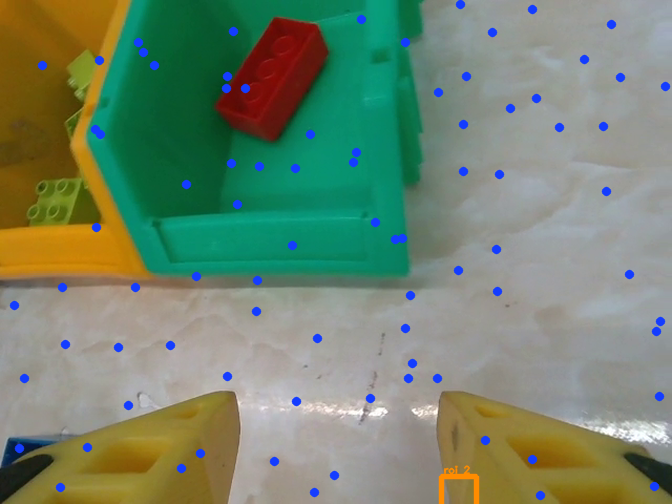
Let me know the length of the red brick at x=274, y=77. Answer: About 68 mm
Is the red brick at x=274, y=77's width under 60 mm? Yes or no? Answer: Yes
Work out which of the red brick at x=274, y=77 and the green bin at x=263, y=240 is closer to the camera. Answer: The green bin
